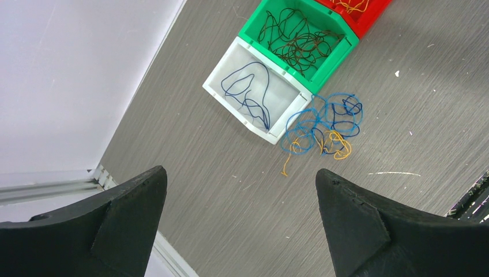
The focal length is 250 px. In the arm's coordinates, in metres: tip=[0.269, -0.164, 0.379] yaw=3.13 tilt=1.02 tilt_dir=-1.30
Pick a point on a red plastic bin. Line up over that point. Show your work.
Red plastic bin: at (360, 20)
Spot straight below the gripper: (320, 165)
Gap right in the image ≈ 0.081 m
Gap up in the image ≈ 0.245 m
Image right, in the arm's axes = (cos(yaw), sin(yaw)) = (cos(3.13), sin(3.13)) = (-1.000, 0.012)
Image up, in the arm's axes = (-sin(yaw), cos(yaw)) = (-0.012, -1.000)
Move = gap right × image right + gap up × image up = 0.081 × (-1.000, 0.012) + 0.245 × (-0.012, -1.000) = (-0.084, -0.244) m
New position = tip + move = (0.269, -0.164) + (-0.084, -0.244) = (0.185, -0.408) m
Distance to move = √((-0.084)² + (-0.244)²) = 0.258 m
Lined up before the move (within 0.02 m)? 0.258 ≥ 0.02, so no
